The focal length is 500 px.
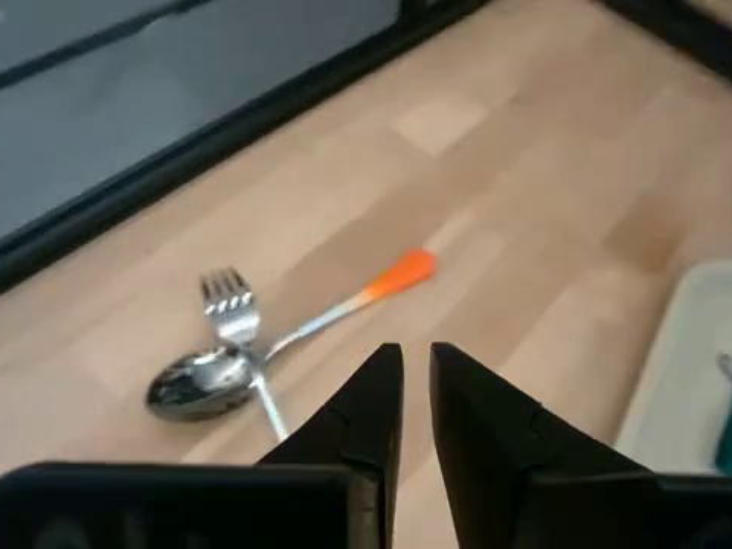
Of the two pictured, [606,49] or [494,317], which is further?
[606,49]

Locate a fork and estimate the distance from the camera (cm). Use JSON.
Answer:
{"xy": [229, 298], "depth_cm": 30.1}

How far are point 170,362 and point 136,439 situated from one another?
0.045 meters

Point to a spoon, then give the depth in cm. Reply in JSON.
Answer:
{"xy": [192, 386], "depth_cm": 25.0}

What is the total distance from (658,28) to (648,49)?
0.116 ft

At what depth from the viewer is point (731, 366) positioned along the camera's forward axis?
34.9 cm

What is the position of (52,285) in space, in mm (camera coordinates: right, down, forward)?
(-188, 7, 289)

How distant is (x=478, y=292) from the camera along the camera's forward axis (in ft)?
1.131

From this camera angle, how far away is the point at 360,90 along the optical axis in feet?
1.400

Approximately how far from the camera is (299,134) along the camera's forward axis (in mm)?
387

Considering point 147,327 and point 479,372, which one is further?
point 147,327

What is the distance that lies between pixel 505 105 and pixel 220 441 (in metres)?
0.370

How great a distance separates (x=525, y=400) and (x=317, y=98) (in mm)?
377

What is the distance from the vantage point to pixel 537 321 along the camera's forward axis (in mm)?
341

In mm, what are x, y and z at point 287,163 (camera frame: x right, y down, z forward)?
(-59, -83, 370)

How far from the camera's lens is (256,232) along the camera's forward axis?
1.099 feet

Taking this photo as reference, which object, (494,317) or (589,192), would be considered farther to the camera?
(589,192)

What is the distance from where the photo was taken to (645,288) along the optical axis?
373 millimetres

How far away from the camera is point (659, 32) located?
55.7cm
